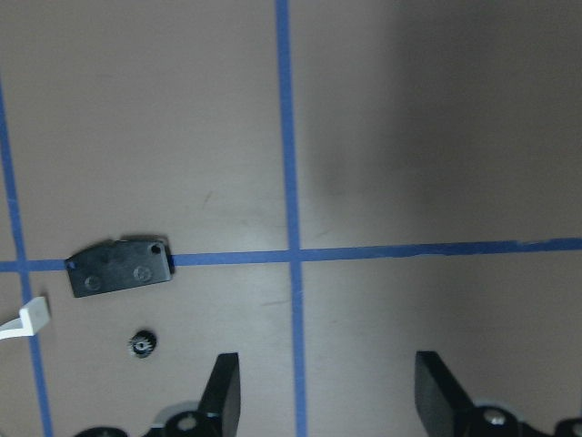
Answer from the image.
Give the depth of the small black toothed bearing gear relative to the camera. Reply in plain English.
About 37cm.
Tell me the sideways distance I'd have to cover to line up with the small black toothed bearing gear. Reply in plain English.
Should be 15cm left.
